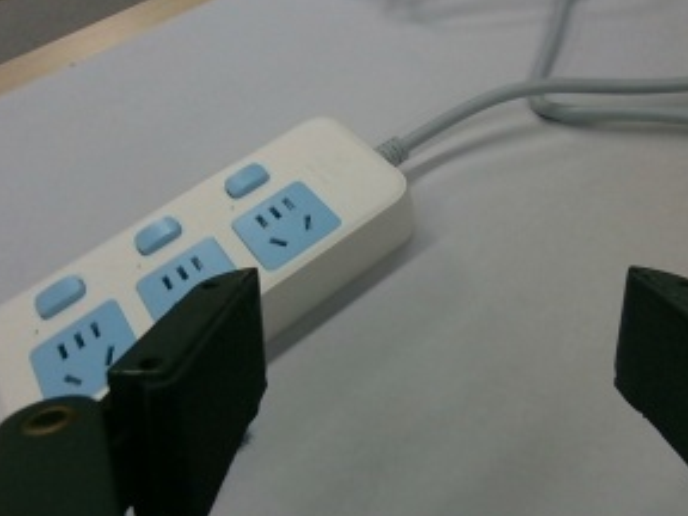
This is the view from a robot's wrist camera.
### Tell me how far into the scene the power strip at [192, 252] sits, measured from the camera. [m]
0.209 m

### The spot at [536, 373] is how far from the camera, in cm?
18.0 cm

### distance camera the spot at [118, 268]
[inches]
8.4 in

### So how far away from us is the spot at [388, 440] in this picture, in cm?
17.8 cm

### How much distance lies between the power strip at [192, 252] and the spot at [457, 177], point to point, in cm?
12.3 cm

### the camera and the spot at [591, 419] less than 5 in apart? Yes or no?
No

